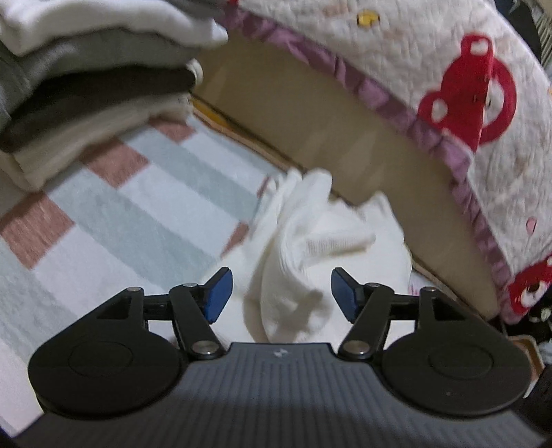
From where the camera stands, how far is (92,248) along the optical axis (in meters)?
0.190

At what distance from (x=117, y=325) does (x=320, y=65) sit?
1.491 feet

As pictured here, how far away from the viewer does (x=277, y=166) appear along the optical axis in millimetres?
469

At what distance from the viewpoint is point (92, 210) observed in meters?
0.212

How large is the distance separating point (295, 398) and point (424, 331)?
4.4 centimetres

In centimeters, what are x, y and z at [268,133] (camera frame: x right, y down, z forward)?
(-2.4, -18.1, 49.4)

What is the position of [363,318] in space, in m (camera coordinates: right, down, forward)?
(0.028, 0.032, 0.079)

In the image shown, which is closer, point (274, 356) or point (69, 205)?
point (274, 356)

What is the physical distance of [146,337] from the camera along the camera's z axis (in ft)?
0.202

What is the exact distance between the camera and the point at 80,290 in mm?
161

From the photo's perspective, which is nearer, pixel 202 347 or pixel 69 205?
pixel 202 347

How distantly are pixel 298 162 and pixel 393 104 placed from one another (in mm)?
222

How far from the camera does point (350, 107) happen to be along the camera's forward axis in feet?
1.392

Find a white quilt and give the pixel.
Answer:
(397, 45)

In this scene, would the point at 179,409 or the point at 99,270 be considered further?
the point at 99,270

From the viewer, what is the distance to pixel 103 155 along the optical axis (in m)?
0.259

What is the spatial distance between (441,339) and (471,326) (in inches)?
0.57

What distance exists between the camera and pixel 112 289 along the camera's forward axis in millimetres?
181
